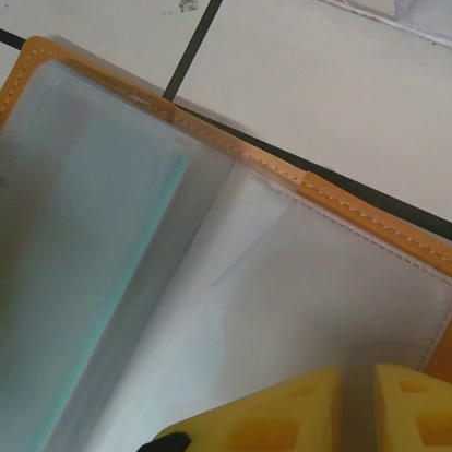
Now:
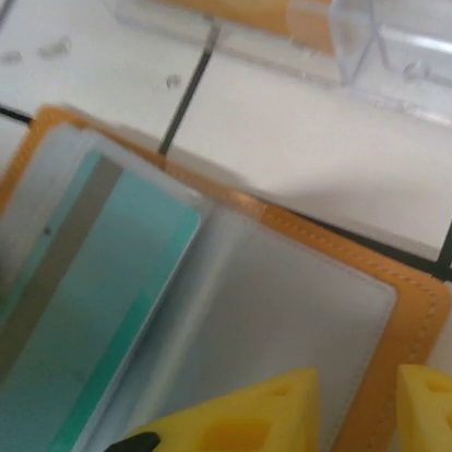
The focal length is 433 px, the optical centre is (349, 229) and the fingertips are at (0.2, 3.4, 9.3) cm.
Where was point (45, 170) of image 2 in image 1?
[24, 116]
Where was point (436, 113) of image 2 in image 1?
out of view
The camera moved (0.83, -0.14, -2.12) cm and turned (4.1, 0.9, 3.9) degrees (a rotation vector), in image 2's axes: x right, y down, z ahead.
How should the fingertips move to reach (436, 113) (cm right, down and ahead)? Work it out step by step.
Match in image 1: out of view, so can't triangulate
Depth by eye: about 12.6 cm
Right of the camera = (x - centre x) * depth / focal length = (436 - 349) * 12.6 / 433 = 2.5 cm
Down from the camera = (y - centre y) * depth / focal length = (113 - 229) * 12.6 / 433 = -3.4 cm
From the fingertips = (right, down, depth) - fingertips = (2.5, -3.4, 12.6) - (0.2, 3.4, 9.3) = (2.3, -6.8, 3.3) cm
Would closing now pinch that exact spot? no
